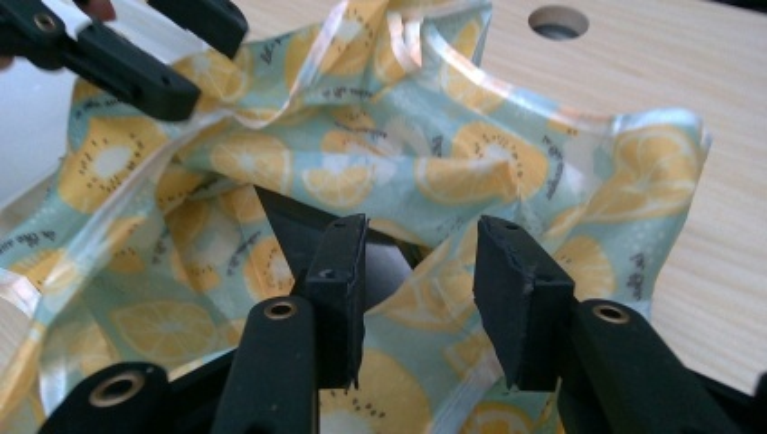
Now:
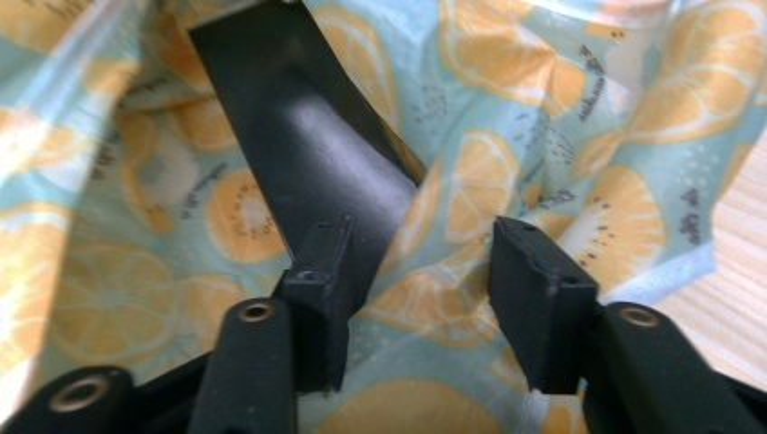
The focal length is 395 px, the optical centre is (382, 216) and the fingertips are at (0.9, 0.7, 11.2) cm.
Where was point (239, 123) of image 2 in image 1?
[268, 202]
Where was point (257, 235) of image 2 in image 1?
[283, 286]
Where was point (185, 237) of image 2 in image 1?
[229, 290]
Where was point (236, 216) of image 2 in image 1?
[267, 271]
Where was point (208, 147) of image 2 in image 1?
[247, 219]
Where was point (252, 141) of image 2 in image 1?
[277, 215]
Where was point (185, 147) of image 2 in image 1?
[230, 220]
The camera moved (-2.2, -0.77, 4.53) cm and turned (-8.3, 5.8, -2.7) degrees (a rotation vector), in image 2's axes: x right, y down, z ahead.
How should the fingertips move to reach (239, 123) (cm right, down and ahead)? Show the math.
In image 1: (268, 202)
Lens distortion: small, but there's too little parallax to triangulate reliably
Depth by eye ≈ 15.5 cm
Right of the camera = (x - centre x) × depth / focal length = (239 - 382) × 15.5 / 395 = -5.6 cm
Down from the camera = (y - centre y) × depth / focal length = (123 - 216) × 15.5 / 395 = -3.6 cm
Offset = (right, down, depth) - fingertips = (-5.6, -3.6, 15.5) - (0.9, 0.7, 11.2) = (-6.5, -4.3, 4.3) cm
Between the fingers? no
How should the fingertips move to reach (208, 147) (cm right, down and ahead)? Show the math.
In image 1: (247, 219)
Lens distortion: small
Without the rotation = (247, 219) rotated by (8.3, -5.8, 2.7) degrees = (200, 153)
Disparity in x = 200 - 208 = -8 px, too small to triangulate
Depth by eye ≈ 18.7 cm
Right of the camera = (x - centre x) × depth / focal length = (208 - 382) × 18.7 / 395 = -8.2 cm
Down from the camera = (y - centre y) × depth / focal length = (147 - 216) × 18.7 / 395 = -3.3 cm
Offset = (right, down, depth) - fingertips = (-8.2, -3.3, 18.7) - (0.9, 0.7, 11.2) = (-9.1, -4.0, 7.5) cm
Between the fingers? no
